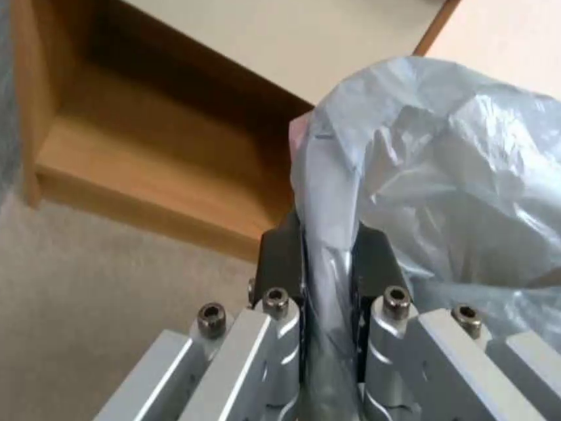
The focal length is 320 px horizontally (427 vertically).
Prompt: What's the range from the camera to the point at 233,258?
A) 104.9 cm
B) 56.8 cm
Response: B

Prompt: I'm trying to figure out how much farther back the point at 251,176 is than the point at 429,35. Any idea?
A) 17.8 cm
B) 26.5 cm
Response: B

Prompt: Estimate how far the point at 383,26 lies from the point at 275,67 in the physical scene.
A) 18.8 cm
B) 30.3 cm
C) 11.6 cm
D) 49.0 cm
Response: C

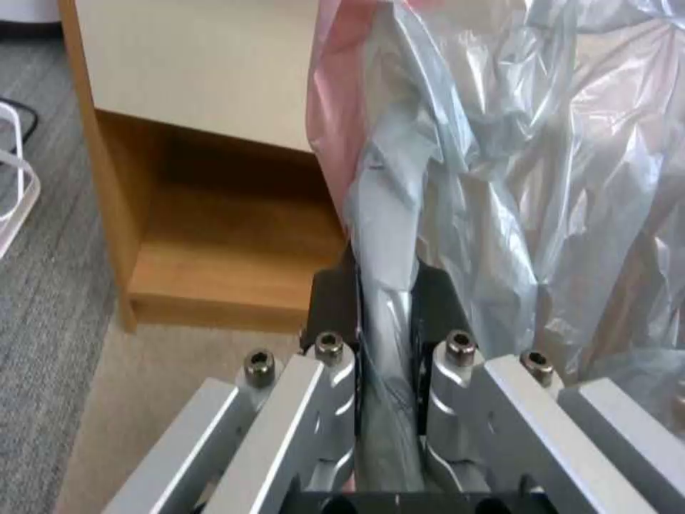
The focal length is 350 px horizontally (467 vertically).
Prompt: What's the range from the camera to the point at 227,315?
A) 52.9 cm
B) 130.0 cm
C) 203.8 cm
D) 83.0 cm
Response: A

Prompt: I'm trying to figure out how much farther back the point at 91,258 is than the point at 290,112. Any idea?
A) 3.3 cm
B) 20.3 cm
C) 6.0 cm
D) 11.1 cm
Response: B

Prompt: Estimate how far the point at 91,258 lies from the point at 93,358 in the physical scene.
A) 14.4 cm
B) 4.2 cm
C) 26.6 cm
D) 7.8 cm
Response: A

